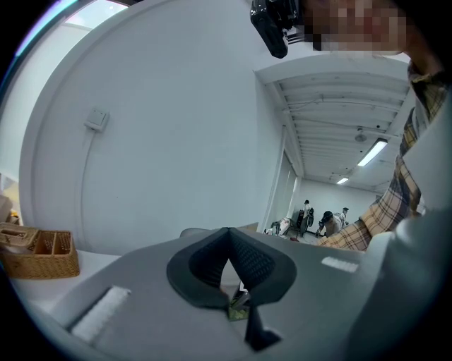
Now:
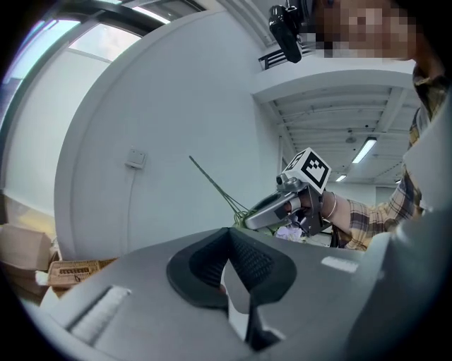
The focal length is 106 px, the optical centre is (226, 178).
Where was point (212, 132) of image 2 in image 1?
[198, 99]
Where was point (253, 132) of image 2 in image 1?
[252, 112]
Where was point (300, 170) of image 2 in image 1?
moved
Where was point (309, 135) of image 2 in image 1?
[316, 128]
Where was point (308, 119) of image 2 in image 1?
[317, 110]
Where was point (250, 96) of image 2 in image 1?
[252, 74]
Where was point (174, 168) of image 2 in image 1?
[140, 133]
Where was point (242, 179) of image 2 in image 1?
[233, 162]
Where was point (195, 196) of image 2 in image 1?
[164, 173]
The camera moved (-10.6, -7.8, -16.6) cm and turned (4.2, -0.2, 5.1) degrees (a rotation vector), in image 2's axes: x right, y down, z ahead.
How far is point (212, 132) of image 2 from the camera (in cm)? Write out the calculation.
Match in image 1: (198, 99)
Lens distortion: too large to triangulate
Depth by eye ≈ 73.1 cm
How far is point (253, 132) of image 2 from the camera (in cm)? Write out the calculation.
Match in image 1: (252, 112)
Lens distortion: too large to triangulate
Depth by eye ≈ 114.2 cm
